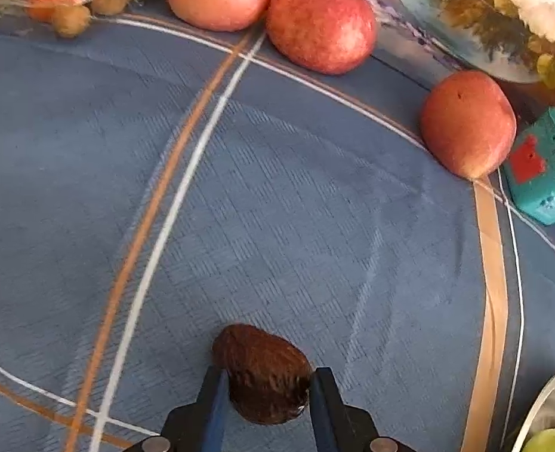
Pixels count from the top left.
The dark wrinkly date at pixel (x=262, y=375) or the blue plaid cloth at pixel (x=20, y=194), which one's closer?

In the comparison between the blue plaid cloth at pixel (x=20, y=194) and the dark wrinkly date at pixel (x=262, y=375), the closer to the camera is the dark wrinkly date.

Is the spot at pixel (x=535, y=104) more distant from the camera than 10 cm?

yes

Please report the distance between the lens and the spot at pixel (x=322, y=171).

As far as I can tell, the spot at pixel (x=322, y=171) is 19.9 cm from the camera.

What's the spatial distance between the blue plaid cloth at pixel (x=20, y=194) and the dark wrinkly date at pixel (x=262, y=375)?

Measured point to point, the blue plaid cloth at pixel (x=20, y=194) and the dark wrinkly date at pixel (x=262, y=375) are 13.4 cm apart.

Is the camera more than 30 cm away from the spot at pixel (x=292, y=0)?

no

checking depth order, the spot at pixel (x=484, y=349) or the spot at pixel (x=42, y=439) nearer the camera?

Of the spot at pixel (x=484, y=349) and the spot at pixel (x=42, y=439), the camera is closer to the spot at pixel (x=42, y=439).

